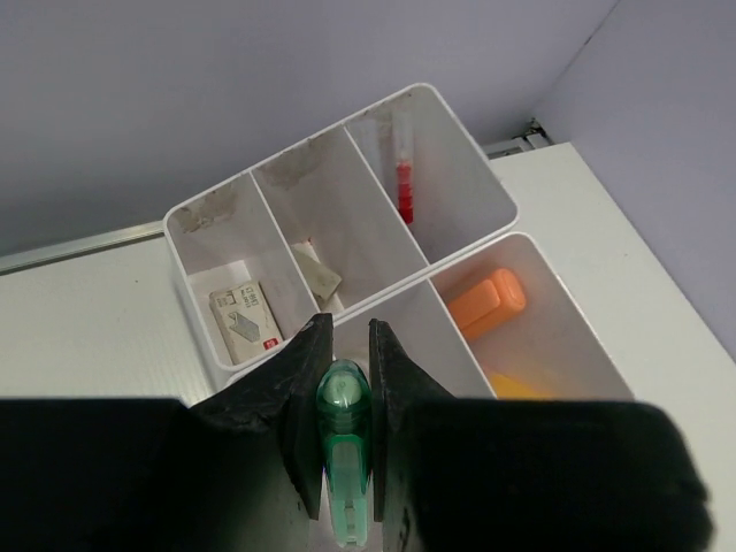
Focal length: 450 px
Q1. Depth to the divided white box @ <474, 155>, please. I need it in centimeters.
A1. 22.6 cm

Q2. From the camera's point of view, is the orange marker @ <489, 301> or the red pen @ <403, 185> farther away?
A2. the red pen

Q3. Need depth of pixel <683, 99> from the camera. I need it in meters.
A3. 0.376 m

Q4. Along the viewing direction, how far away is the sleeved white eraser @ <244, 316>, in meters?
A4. 0.270 m

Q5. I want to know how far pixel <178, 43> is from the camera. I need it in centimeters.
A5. 24.0 cm

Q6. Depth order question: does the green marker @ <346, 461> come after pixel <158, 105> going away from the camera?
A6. no

